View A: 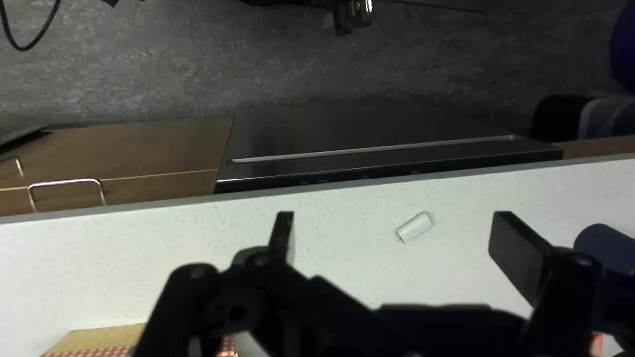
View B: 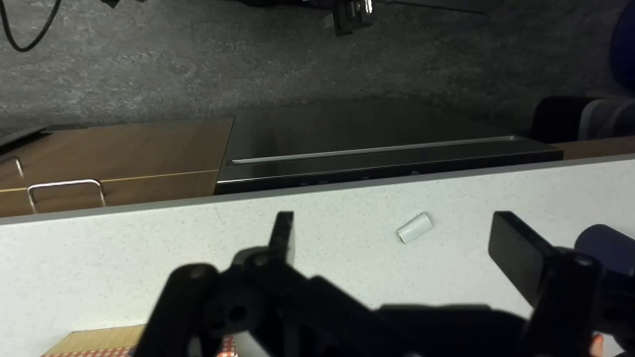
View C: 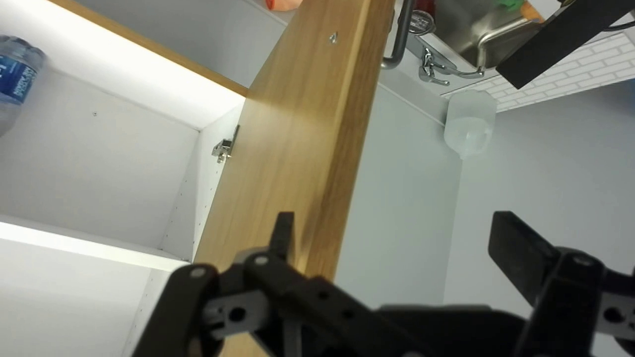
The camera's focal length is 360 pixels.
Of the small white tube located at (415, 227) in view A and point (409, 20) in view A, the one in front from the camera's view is the small white tube located at (415, 227) in view A.
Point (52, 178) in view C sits 0.742 m from the camera.
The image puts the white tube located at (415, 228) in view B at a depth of 0.559 m.
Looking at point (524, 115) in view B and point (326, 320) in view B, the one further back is point (524, 115) in view B.
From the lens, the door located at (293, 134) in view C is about 0.253 m away.
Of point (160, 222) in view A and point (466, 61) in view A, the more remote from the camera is point (466, 61) in view A.
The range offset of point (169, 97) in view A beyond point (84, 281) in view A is 0.722 m.
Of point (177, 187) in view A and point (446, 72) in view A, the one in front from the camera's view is point (177, 187) in view A.
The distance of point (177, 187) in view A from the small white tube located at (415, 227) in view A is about 0.369 m.
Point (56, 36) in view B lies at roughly 1.135 m from the camera.
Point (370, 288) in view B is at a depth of 0.595 m.
